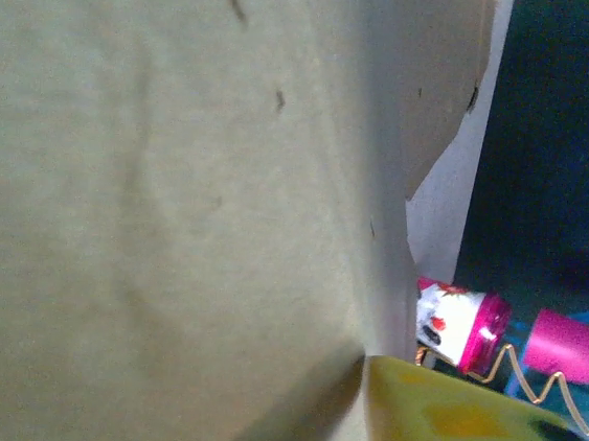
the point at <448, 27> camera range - 32.4 cm
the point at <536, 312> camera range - 63.4 cm
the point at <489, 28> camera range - 40.6 cm
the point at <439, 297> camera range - 43.9 cm
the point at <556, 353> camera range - 51.3 cm
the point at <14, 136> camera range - 10.8 cm
